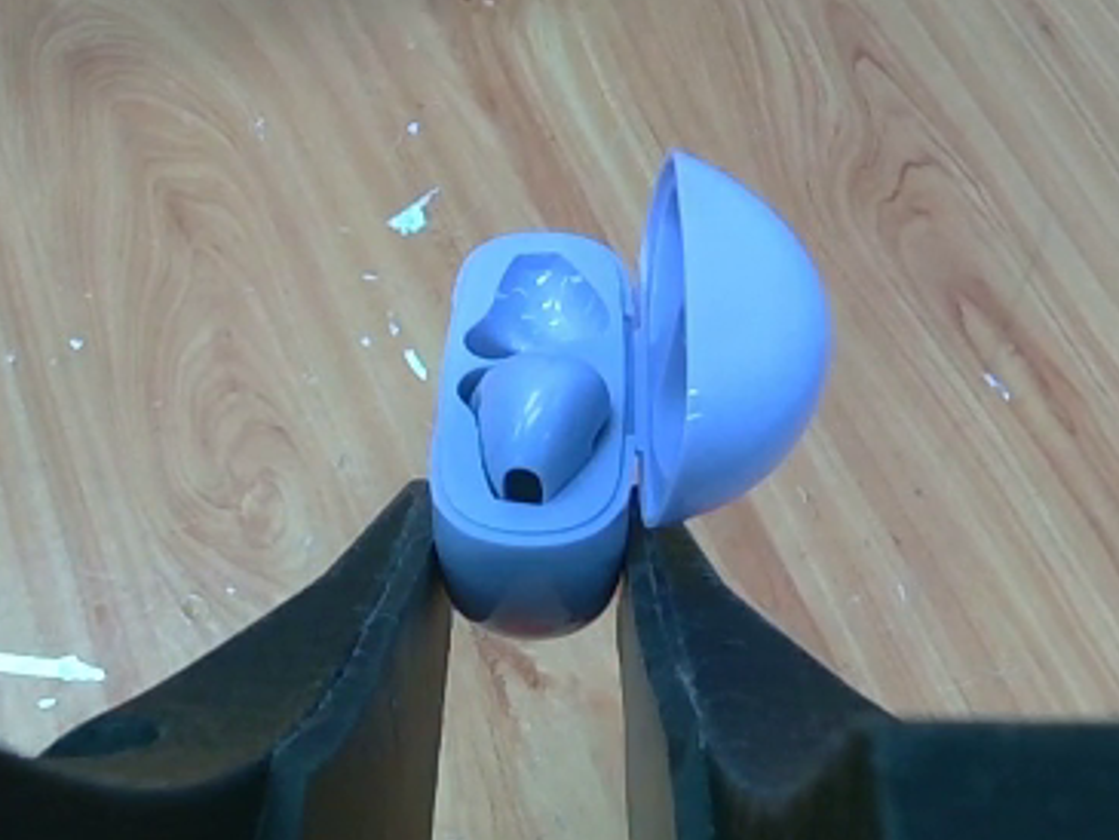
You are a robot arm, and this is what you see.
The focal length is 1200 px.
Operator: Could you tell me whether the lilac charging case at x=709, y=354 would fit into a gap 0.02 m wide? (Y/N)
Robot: N
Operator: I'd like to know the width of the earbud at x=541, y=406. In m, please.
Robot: around 0.012 m
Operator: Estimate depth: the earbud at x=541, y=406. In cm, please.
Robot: around 11.9 cm
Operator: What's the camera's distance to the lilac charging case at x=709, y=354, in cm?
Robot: around 11.3 cm
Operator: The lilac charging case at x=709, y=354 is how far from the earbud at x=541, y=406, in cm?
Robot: around 1.8 cm
